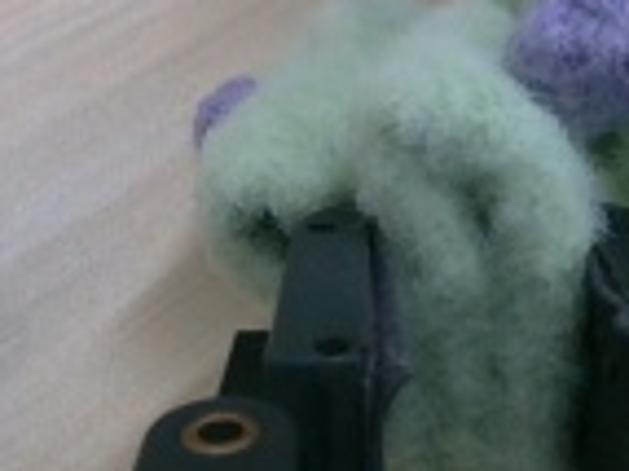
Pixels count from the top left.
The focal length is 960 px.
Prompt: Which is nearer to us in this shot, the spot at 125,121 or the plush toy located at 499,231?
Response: The plush toy located at 499,231 is closer.

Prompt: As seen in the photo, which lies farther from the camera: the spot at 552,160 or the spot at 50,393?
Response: The spot at 50,393 is further away.

